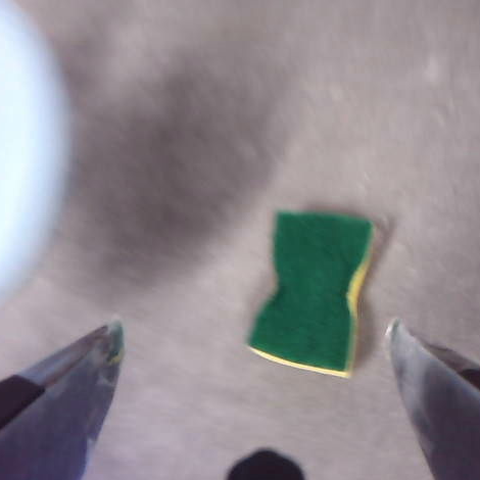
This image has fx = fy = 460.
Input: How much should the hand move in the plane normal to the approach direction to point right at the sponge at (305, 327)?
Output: 31 millimeters right, 83 millimeters down
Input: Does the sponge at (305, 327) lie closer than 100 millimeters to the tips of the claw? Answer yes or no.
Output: no
